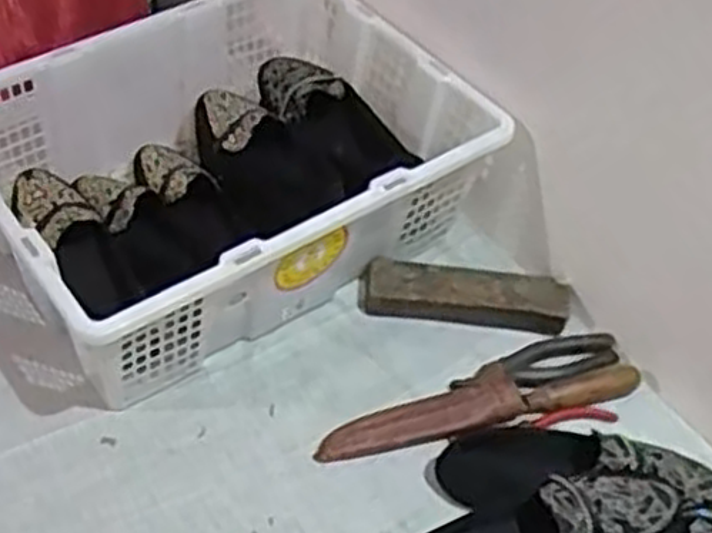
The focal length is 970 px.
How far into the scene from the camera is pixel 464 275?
1.019m

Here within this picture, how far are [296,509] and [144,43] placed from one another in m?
0.556

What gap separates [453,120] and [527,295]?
19.6 cm

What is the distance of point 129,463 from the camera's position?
85.8 centimetres

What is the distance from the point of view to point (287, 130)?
1.042 meters

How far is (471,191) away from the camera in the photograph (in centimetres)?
108.0

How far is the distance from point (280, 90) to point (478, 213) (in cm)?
25.9

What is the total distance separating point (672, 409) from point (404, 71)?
1.437ft

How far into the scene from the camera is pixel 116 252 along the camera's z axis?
990 mm

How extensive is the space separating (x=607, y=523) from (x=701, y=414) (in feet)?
0.607

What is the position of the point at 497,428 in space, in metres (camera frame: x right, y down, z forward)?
(0.128, 0.150, 0.923)

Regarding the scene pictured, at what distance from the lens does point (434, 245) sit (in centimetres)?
108.8

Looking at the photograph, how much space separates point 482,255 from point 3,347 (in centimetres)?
52.4

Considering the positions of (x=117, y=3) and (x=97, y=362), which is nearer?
(x=97, y=362)

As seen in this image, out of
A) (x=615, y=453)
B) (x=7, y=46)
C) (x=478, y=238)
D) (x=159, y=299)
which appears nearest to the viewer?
(x=159, y=299)

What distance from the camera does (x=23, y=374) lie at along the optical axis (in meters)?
0.916

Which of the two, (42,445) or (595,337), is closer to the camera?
(42,445)

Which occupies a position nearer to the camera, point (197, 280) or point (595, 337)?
point (197, 280)

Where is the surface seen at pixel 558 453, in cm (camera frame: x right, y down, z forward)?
(18.2, 17.2, 91.7)

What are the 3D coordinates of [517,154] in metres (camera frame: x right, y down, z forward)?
(0.165, -0.117, 1.055)

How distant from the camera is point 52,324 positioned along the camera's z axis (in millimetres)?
948

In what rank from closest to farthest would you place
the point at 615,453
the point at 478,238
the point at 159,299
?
1. the point at 159,299
2. the point at 615,453
3. the point at 478,238

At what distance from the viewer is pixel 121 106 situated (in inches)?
44.67
